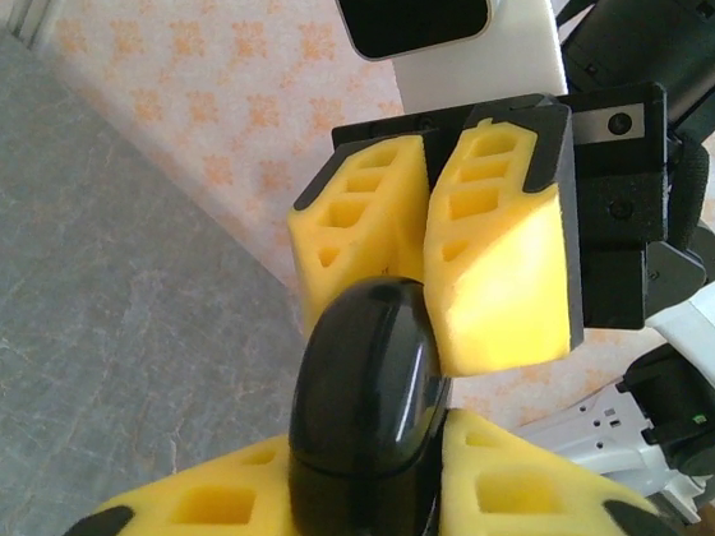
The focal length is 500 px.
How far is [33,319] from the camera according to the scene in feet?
1.550

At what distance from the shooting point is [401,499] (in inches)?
2.75

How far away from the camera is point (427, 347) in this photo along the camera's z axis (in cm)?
7.7

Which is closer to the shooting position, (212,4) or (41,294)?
(41,294)

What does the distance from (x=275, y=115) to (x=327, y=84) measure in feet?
0.294

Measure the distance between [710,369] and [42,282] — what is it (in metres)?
0.579

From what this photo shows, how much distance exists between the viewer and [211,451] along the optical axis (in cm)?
51.4

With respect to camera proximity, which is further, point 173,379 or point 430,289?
point 173,379

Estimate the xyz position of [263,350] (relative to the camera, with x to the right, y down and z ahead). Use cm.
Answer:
(-12.1, 10.6, 64.9)

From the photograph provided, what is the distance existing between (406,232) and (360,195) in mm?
14

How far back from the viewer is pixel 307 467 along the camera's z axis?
69 mm

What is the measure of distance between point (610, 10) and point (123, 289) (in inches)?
20.97

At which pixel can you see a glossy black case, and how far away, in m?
(368, 423), 0.067 m

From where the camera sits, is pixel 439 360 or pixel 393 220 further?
pixel 393 220

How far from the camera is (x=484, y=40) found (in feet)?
0.466

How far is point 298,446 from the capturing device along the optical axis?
0.070m

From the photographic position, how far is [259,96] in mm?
697

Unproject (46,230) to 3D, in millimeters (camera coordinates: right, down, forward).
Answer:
(-337, -41, 541)
